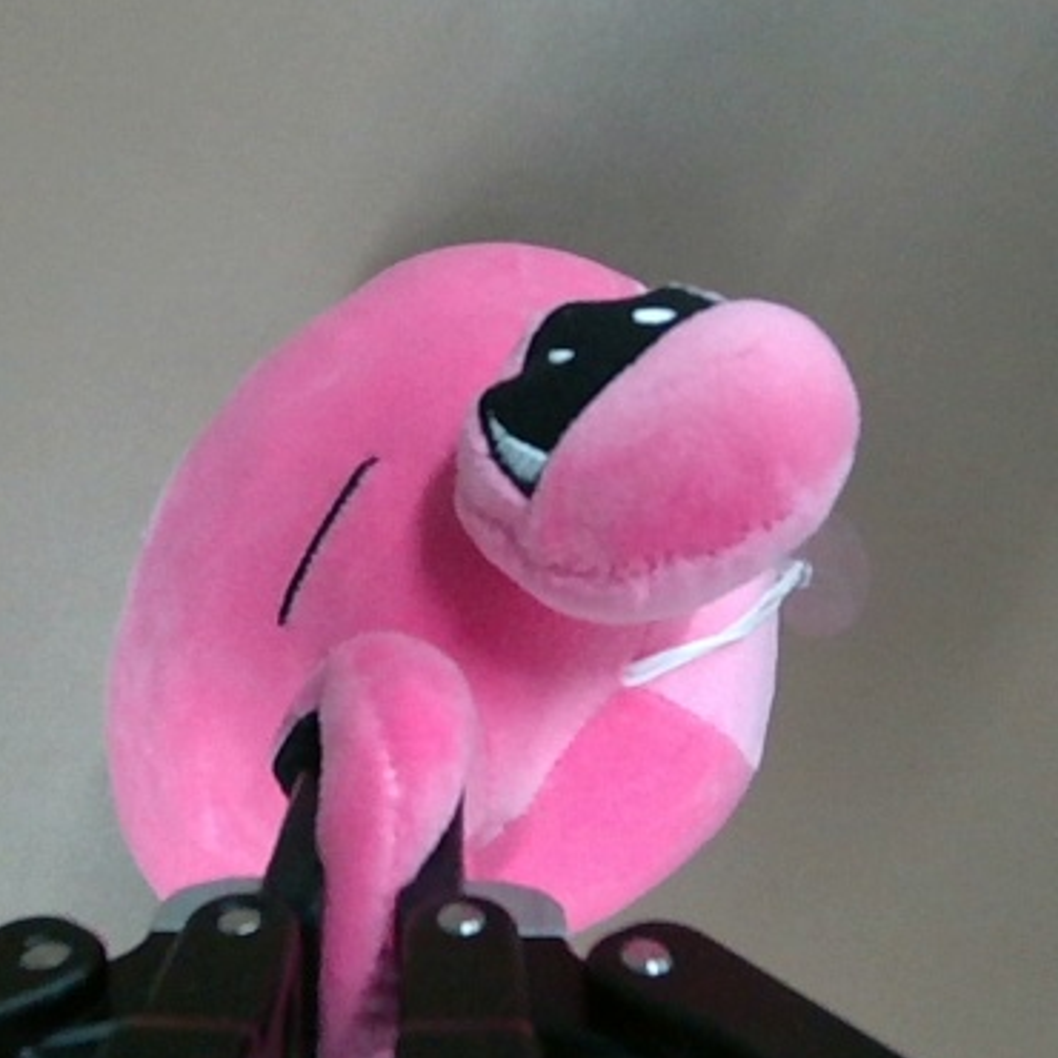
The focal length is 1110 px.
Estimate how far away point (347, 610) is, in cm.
18.3
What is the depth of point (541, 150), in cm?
41.2
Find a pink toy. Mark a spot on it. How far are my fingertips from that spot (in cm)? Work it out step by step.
Where the fingertips would meet: at (378, 882), depth ≈ 16.4 cm
Pink toy: at (493, 521), depth ≈ 15.4 cm
Ahead = object depth - fingertip depth = 15.4 - 16.4 = -1.0 cm
Right of the fingertips ≈ 1.7 cm
Down from the fingertips ≈ -5.4 cm
Total distance = sqrt(ahead^2 + right^2 + down^2) = sqrt((-1.0)^2 + 1.7^2 + (-5.4)^2) = 5.7 cm
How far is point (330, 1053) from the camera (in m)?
0.123
